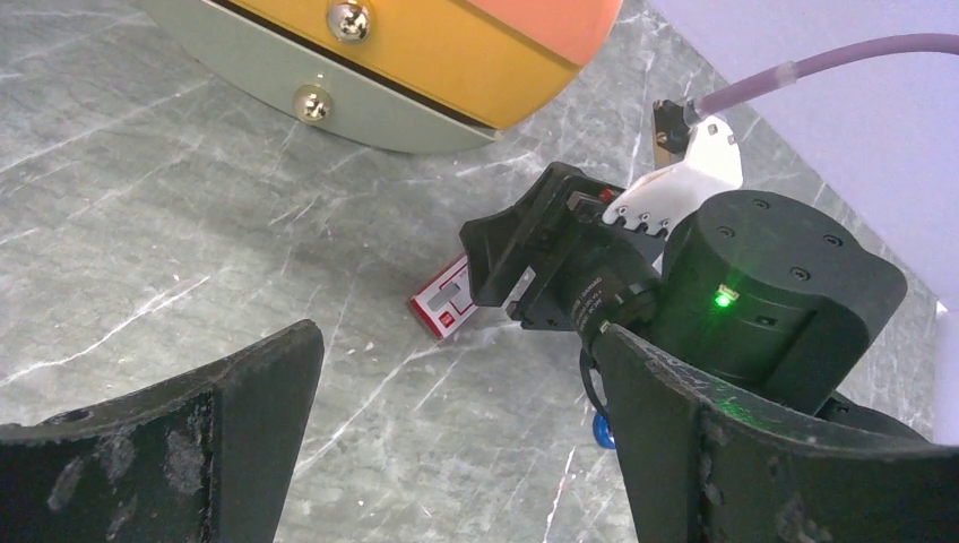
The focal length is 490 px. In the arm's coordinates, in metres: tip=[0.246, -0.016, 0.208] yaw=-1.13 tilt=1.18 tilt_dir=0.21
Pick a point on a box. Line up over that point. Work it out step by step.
Box: pixel (443, 303)
Where the gripper would land: (320, 361)
Gap right in the image ≈ 0.082 m
Gap up in the image ≈ 0.044 m
Image right, in the arm's axes = (cos(yaw), sin(yaw)) = (cos(-1.13), sin(-1.13)) = (0.427, -0.904)
Image up, in the arm's axes = (-sin(yaw), cos(yaw)) = (0.904, 0.427)
Move = gap right × image right + gap up × image up = 0.082 × (0.427, -0.904) + 0.044 × (0.904, 0.427) = (0.075, -0.055) m
Goal = tip + move = (0.246, -0.016) + (0.075, -0.055) = (0.321, -0.071) m
Length of the move = √(0.075² + (-0.055)²) = 0.093 m
Lined up before moving (within 0.02 m)? 0.093 ≥ 0.02, so no
